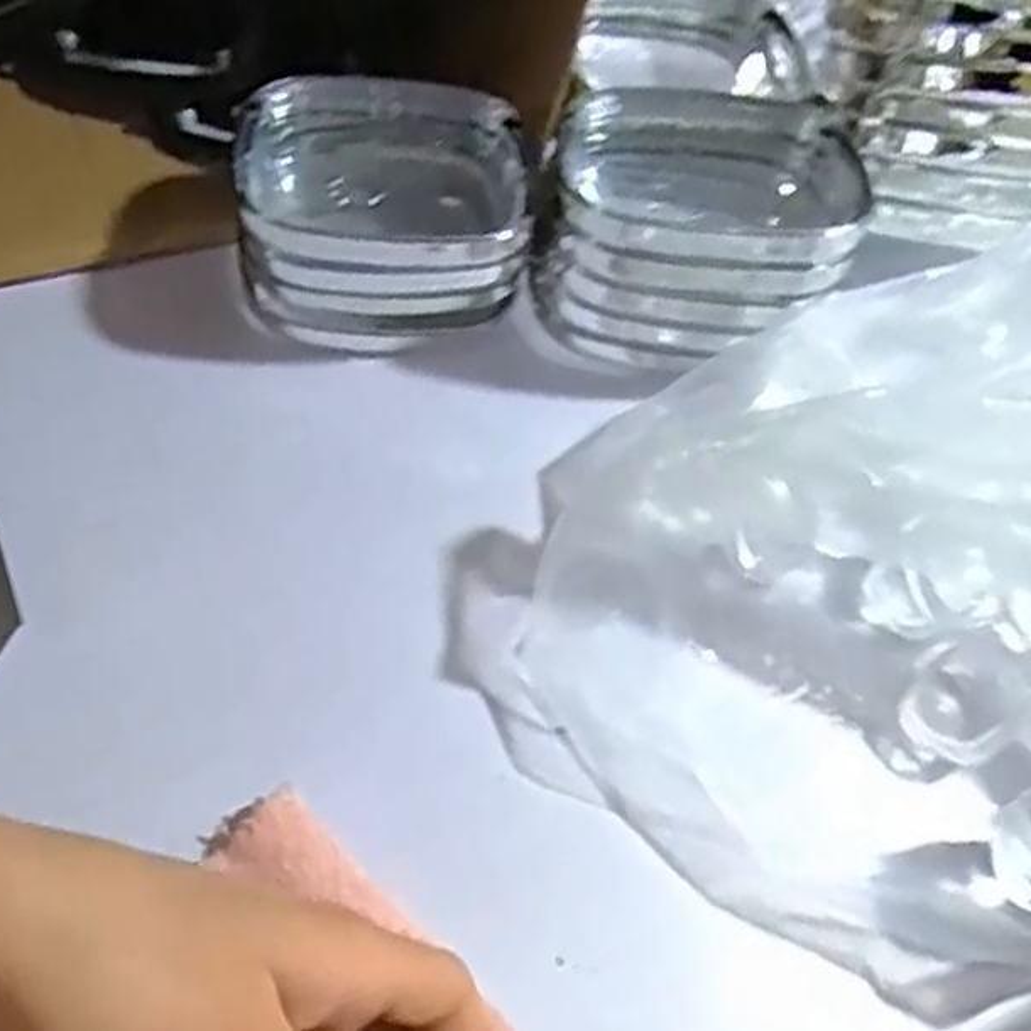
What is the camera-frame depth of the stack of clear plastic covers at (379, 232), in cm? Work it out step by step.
Edge pixels: (238, 215), (530, 215)
Real size parallel to the image plane ≈ 12.3 cm
Size in pixels = 530 - 238 = 292 px
Focal length ≈ 1110 px
Distance from the camera = focal length * real size / size in pixels = 1110 * 12.3 / 292 = 46.8 cm
